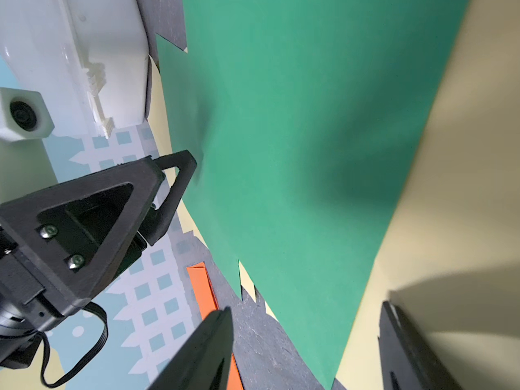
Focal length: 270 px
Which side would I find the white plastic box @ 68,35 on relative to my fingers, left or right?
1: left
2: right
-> 1: left
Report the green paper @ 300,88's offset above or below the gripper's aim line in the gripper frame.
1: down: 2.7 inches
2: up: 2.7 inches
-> 2: up: 2.7 inches
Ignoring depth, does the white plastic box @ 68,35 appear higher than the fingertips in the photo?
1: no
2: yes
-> 2: yes
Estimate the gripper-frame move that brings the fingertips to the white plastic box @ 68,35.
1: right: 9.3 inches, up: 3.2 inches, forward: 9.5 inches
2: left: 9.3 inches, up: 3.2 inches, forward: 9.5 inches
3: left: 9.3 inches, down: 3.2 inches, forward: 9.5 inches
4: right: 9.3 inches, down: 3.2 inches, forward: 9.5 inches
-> 2: left: 9.3 inches, up: 3.2 inches, forward: 9.5 inches
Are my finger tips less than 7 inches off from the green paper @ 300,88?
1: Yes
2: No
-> 1: Yes
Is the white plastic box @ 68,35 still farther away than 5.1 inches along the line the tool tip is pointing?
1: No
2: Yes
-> 2: Yes
